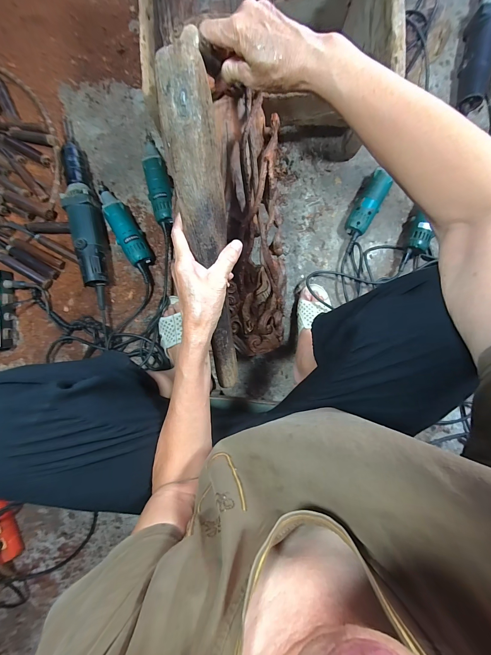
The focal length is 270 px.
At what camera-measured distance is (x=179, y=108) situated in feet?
0.86

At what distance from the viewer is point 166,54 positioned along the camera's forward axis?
0.25 m

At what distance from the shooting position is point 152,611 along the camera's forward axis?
17.3cm

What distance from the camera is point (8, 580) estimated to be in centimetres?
65.6

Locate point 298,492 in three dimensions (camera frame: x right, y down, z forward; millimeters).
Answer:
(47, 147, 237)

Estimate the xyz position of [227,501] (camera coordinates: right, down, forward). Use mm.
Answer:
(-15, 151, 232)

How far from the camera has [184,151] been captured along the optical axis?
277mm

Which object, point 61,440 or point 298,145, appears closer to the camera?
point 61,440

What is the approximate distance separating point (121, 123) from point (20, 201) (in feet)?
0.99

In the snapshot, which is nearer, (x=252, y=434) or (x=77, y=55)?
(x=252, y=434)

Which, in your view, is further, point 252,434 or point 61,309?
point 61,309

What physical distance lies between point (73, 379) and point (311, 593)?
0.946 ft

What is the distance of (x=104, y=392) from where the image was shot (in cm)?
31.4

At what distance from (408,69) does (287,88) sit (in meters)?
0.59

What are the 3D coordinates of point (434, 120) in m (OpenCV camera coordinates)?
(0.156, -0.172, 0.221)

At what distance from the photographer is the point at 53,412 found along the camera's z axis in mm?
259

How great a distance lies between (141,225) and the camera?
0.66 metres

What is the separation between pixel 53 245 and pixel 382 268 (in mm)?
792

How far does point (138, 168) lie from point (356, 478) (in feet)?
2.52

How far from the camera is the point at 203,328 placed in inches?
12.44

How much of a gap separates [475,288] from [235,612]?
0.27 metres
